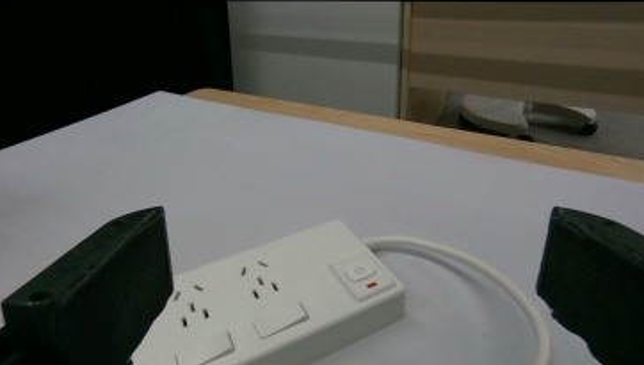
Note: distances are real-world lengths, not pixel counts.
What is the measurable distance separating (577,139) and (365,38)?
1025 mm

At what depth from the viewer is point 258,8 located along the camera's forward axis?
5.309 ft

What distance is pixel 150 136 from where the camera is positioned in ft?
1.732

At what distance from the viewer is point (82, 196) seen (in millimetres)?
397

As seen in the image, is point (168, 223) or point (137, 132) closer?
point (168, 223)

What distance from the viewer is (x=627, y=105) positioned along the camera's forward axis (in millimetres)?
1241

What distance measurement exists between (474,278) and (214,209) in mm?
231

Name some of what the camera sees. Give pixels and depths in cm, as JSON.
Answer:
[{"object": "switch", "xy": [360, 271], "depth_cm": 24.3}]

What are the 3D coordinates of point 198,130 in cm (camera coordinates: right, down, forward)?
(-17.1, -7.1, 53.4)

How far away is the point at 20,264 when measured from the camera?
1.015 ft

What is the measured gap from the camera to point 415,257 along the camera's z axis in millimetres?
289

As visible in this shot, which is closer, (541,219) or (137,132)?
(541,219)

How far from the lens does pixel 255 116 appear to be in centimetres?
56.4

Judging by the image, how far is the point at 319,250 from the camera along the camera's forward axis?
26.6 cm

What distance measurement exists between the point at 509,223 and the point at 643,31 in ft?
4.095

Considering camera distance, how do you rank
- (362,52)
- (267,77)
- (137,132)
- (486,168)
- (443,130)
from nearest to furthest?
(486,168)
(443,130)
(137,132)
(362,52)
(267,77)

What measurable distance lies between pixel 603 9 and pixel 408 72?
0.622 m

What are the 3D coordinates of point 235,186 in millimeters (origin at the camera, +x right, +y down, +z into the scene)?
(-89, 4, 397)
